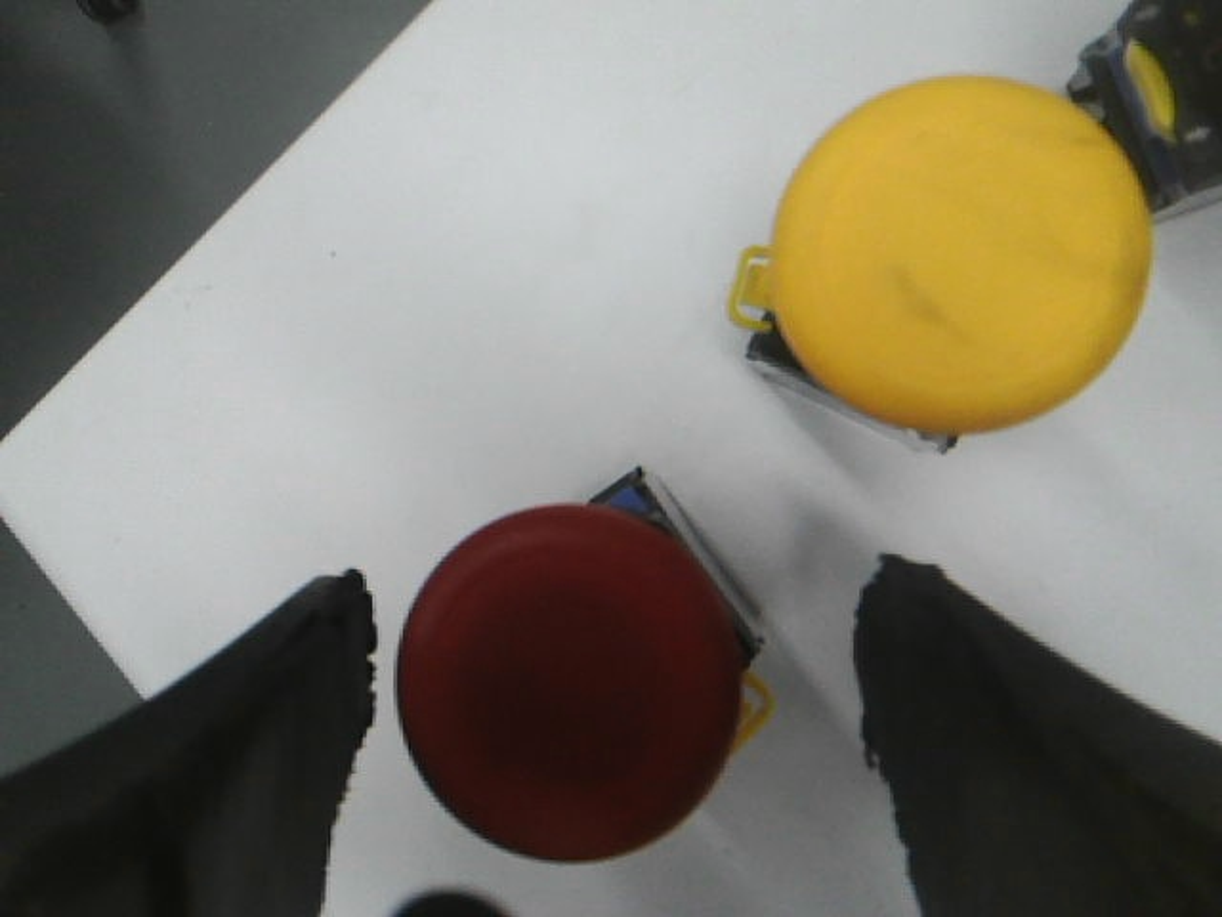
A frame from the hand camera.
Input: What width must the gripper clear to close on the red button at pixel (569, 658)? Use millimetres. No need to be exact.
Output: Close to 38 mm.
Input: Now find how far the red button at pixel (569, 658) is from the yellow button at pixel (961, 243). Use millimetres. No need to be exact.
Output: It's about 60 mm.
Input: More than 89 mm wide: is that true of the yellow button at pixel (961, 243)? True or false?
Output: false
